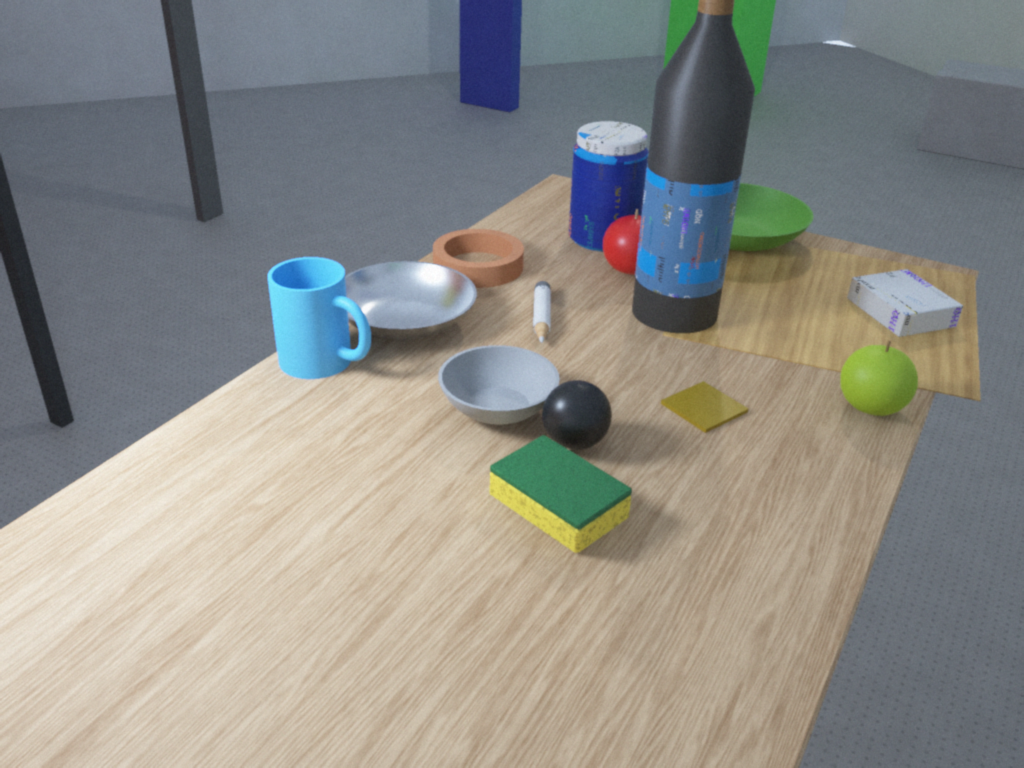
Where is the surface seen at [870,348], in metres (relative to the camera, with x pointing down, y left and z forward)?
(-0.031, -0.309, 0.820)

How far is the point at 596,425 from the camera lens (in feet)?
2.461

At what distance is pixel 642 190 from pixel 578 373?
0.302m

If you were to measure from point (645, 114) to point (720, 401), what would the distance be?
331.5 cm

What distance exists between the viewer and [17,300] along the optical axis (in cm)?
185.1

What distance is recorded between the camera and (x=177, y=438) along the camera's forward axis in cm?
78.0

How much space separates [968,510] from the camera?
1.857 metres

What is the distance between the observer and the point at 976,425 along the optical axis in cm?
210.2

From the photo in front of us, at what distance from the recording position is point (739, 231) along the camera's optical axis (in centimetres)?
114.8

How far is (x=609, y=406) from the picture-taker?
0.763 meters

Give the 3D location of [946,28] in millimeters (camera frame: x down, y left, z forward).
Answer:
(-1661, -2030, 4445)

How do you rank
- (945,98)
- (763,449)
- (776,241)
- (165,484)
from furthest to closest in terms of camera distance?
(945,98) → (776,241) → (763,449) → (165,484)

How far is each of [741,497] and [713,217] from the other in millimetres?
282

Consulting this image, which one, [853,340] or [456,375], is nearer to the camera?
[456,375]

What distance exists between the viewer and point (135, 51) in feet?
12.664

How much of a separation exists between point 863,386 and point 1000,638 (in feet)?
3.353

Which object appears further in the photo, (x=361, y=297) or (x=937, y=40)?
(x=937, y=40)
